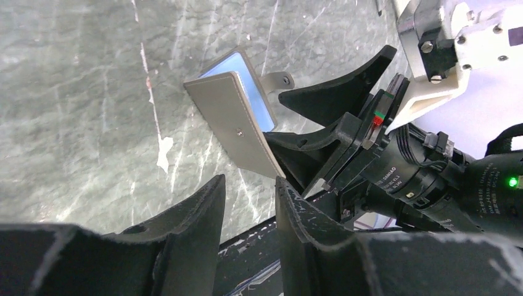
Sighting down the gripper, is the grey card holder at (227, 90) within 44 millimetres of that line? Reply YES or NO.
YES
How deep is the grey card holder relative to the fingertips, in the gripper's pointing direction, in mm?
82 millimetres
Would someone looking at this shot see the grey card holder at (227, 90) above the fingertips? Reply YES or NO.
YES
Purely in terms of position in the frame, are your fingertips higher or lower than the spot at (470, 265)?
higher
